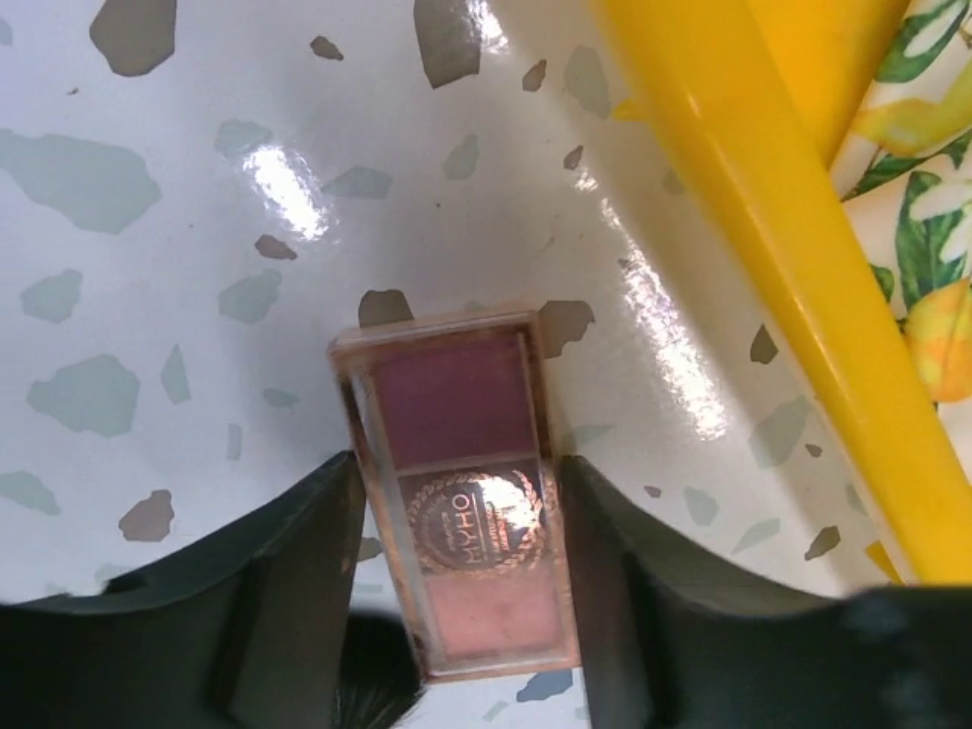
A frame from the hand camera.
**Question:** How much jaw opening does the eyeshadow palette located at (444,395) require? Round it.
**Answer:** 2 inches

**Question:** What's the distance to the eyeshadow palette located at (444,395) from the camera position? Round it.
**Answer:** 5 inches

